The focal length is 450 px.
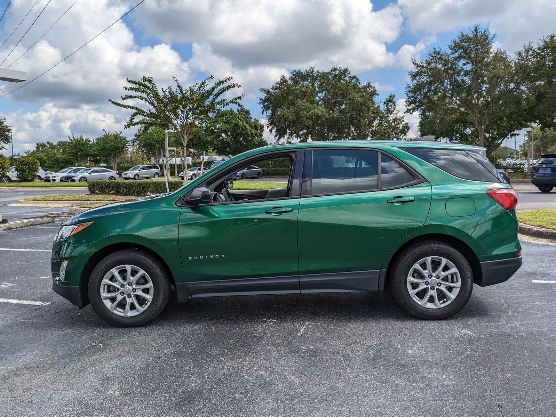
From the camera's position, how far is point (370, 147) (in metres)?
4.49

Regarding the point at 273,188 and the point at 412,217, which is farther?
the point at 273,188

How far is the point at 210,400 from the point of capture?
2936 mm

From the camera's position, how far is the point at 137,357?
3662 mm

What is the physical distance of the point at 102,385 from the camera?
3180 mm

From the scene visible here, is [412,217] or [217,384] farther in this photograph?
[412,217]

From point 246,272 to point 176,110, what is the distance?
1759cm

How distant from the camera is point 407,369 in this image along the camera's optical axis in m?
3.33

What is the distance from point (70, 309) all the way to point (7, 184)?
3339cm

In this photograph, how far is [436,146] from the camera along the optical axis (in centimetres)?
454

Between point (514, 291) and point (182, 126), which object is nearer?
point (514, 291)

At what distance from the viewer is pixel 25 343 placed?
404 centimetres

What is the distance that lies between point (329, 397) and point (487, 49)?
119 ft

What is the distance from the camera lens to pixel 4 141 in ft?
182

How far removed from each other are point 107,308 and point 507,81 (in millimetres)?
35456

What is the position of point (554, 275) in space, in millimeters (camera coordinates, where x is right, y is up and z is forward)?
(3592, -871, 5918)

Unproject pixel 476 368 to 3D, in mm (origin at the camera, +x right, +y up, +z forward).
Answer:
(1457, -1174, 3332)

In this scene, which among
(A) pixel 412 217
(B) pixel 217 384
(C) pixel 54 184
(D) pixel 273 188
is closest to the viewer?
(B) pixel 217 384

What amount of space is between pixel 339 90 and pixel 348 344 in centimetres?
4107

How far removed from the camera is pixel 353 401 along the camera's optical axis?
2.89 m

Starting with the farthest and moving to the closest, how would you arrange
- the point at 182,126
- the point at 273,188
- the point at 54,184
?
1. the point at 54,184
2. the point at 182,126
3. the point at 273,188

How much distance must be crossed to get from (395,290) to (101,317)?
282 cm

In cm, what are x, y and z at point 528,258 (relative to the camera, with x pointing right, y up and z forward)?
(385, -76, 699)
